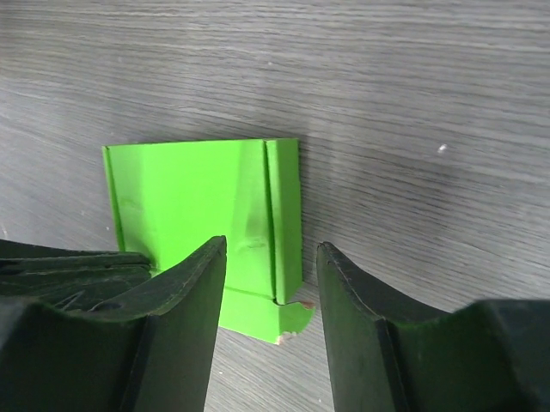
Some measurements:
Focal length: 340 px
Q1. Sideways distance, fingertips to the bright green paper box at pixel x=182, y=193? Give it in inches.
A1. 1.9 in left.

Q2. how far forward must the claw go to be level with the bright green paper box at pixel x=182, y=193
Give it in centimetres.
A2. Approximately 4.2 cm.

